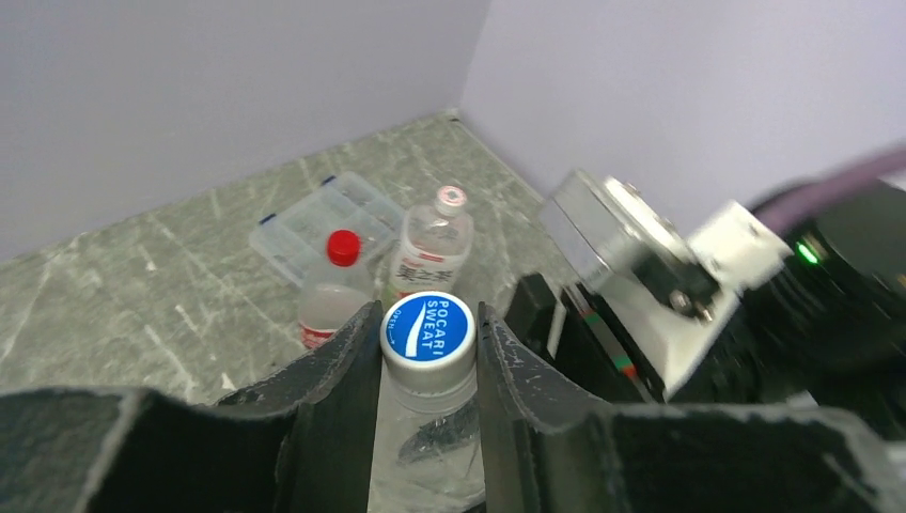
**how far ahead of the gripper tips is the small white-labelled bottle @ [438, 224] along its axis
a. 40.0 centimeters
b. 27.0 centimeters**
b

